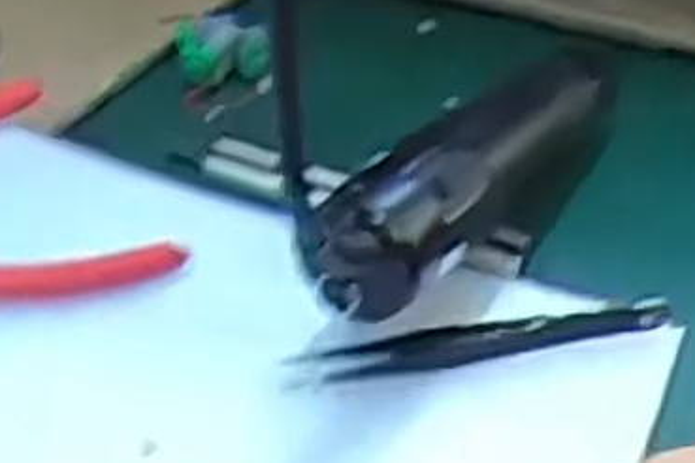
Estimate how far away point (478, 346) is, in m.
0.390
